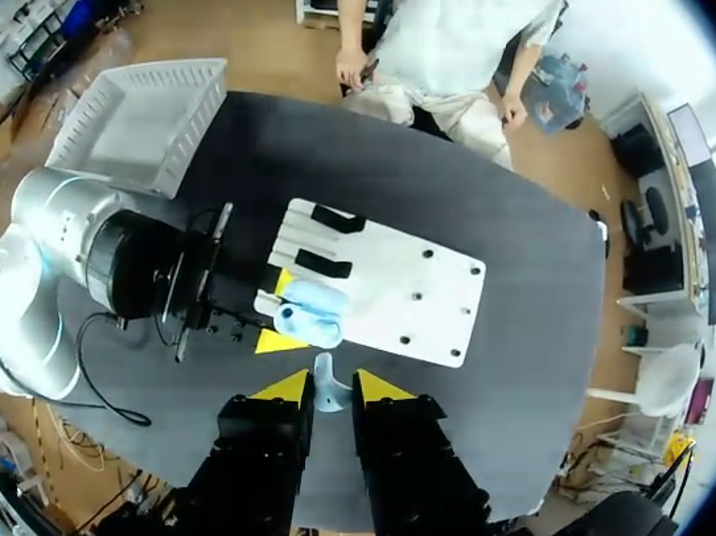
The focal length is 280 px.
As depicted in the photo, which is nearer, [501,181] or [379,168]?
[379,168]

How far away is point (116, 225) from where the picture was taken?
0.115 meters

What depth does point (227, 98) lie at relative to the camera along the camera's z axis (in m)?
0.385

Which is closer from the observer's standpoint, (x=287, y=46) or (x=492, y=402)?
(x=492, y=402)

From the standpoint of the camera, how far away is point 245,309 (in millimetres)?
340

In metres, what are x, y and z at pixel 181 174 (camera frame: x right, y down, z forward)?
(-0.266, -0.144, 0.348)

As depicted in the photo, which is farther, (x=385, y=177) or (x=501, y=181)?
(x=501, y=181)

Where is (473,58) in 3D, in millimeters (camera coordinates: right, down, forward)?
(331, -584, 568)

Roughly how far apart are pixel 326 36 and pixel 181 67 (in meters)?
1.561

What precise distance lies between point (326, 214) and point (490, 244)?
0.259 metres

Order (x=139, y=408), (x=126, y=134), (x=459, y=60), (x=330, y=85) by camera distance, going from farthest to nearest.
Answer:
1. (x=330, y=85)
2. (x=459, y=60)
3. (x=126, y=134)
4. (x=139, y=408)

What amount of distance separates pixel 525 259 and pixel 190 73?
658 mm

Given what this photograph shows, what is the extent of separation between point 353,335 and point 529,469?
1.531ft

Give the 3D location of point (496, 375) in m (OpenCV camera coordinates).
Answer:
(0.219, 0.167, 0.378)

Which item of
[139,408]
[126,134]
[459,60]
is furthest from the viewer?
[459,60]

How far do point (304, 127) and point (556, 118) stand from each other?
1.877m

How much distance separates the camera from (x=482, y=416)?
36.6 cm

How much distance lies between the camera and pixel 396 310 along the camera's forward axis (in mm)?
363

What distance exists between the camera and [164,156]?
0.903 ft

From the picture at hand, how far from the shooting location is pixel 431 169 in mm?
413

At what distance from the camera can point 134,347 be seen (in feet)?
0.988

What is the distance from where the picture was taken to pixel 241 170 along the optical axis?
369 mm

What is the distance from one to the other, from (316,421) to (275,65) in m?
1.720
